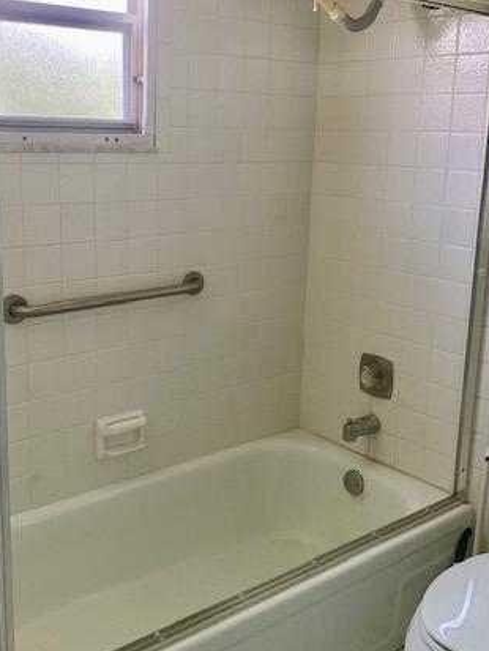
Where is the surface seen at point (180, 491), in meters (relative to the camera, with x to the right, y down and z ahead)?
(-0.21, 0.55, 2.59)

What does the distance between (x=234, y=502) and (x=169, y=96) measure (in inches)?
55.0

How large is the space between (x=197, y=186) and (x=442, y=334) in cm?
90

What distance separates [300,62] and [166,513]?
1.59 m

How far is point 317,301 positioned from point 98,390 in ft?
2.89

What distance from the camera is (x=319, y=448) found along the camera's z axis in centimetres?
278

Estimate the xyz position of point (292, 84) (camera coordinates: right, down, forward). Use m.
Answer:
(0.16, -0.82, 2.59)

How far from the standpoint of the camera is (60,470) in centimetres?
235

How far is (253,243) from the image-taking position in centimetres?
264

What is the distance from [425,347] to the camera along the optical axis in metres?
2.48

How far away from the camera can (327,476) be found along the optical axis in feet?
8.96

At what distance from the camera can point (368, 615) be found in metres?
2.19

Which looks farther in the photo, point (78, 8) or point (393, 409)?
point (393, 409)

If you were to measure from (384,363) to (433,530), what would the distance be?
57 centimetres

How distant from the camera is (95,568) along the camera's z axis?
2402 mm

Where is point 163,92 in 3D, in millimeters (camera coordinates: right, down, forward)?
(-244, -703, 2287)

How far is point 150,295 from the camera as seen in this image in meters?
2.37

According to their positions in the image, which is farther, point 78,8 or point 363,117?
point 363,117

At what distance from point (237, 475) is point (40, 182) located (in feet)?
4.08

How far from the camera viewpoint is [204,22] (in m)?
2.33

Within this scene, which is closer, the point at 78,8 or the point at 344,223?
the point at 78,8
